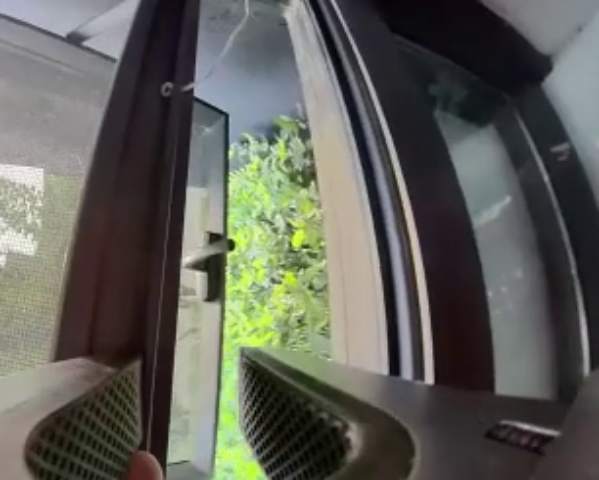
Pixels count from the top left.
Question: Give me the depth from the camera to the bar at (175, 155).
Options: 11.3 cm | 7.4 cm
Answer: 11.3 cm

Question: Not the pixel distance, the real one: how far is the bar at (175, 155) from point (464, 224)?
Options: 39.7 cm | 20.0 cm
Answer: 20.0 cm

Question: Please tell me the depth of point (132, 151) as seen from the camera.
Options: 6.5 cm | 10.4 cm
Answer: 10.4 cm

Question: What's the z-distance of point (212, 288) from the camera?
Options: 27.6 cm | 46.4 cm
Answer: 46.4 cm

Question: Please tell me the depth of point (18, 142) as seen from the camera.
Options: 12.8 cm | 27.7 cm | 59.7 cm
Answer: 27.7 cm

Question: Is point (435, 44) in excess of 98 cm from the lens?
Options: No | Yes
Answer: No

